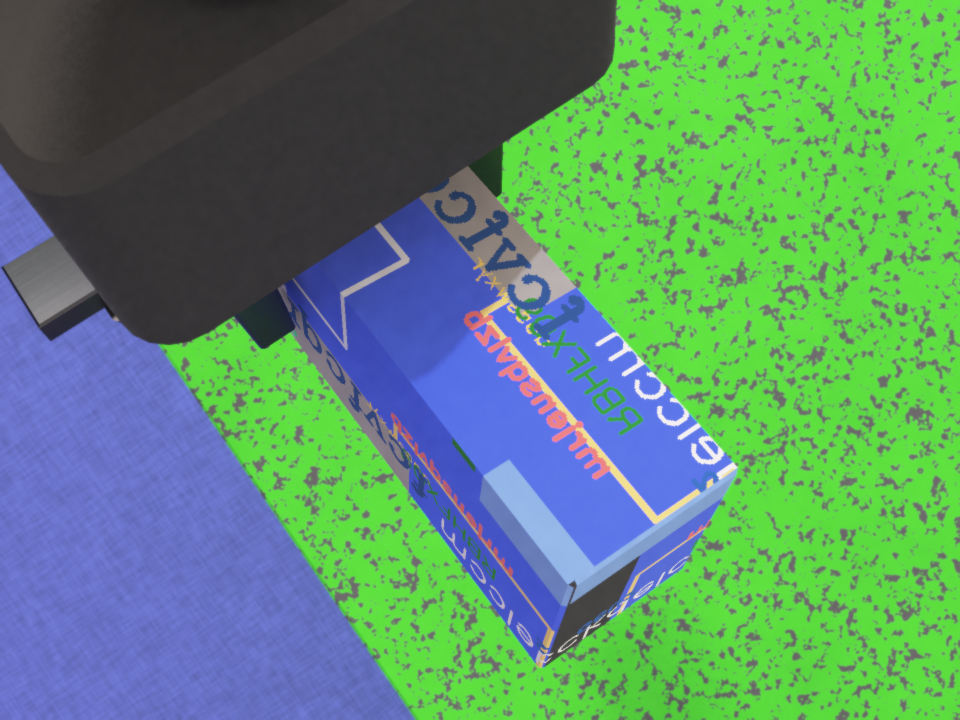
Estimate depth: pixel [337, 502].
A) 58.5 centimetres
B) 38.9 centimetres

A

Estimate depth: pixel [802, 695].
A) 26.9 centimetres
B) 12.3 centimetres
C) 129.9 centimetres
D) 59.1 centimetres

D

How far is pixel [598, 13] from where the picture was taken?
A) 20.0 centimetres
B) 10.4 centimetres

A

